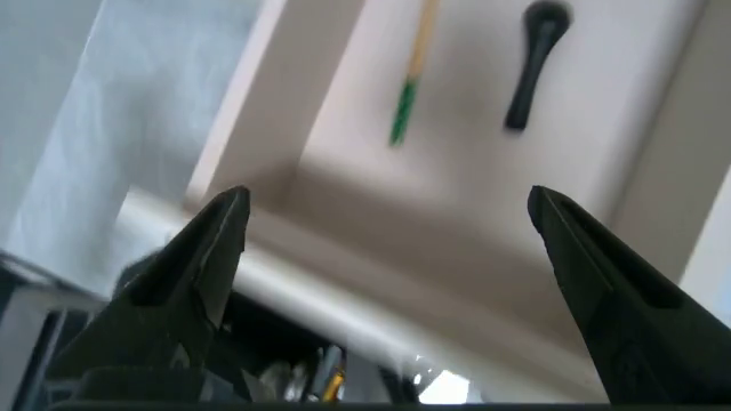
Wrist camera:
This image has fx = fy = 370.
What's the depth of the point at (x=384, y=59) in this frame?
about 42.1 cm
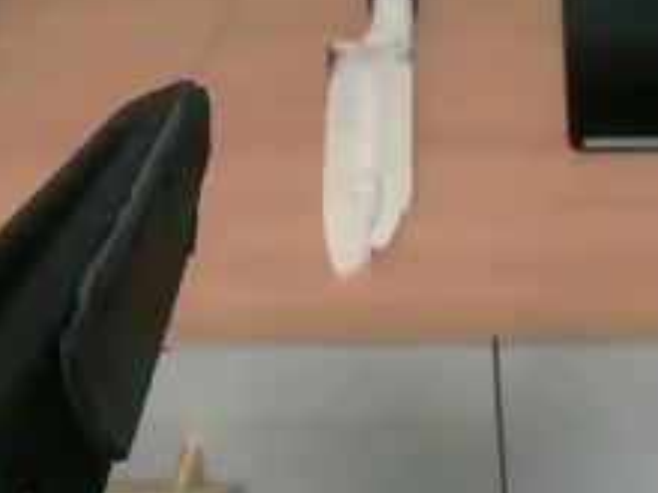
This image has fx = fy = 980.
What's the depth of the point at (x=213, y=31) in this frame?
about 51.3 cm
